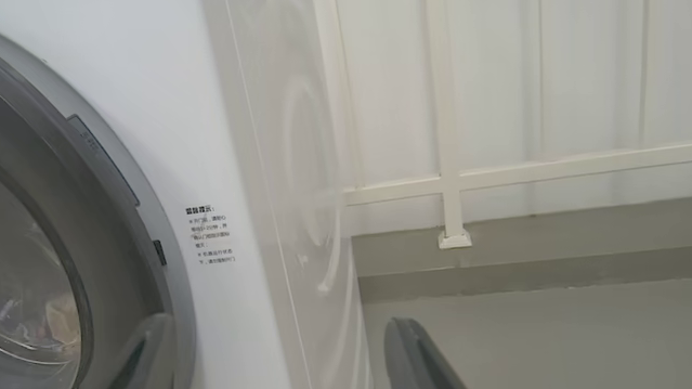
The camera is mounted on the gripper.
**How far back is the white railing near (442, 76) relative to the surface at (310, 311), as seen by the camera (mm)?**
566 mm

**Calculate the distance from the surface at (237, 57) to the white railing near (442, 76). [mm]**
733 mm

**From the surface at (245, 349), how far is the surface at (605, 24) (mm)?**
947 mm

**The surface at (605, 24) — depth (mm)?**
1049 mm

